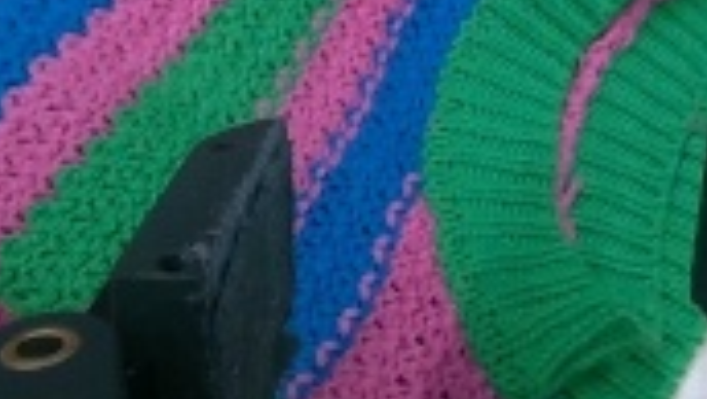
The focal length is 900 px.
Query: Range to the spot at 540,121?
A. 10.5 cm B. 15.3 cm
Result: B. 15.3 cm
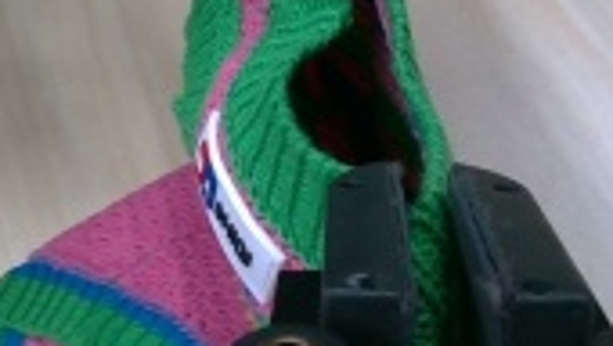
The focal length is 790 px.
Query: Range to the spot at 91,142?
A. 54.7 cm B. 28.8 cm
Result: B. 28.8 cm
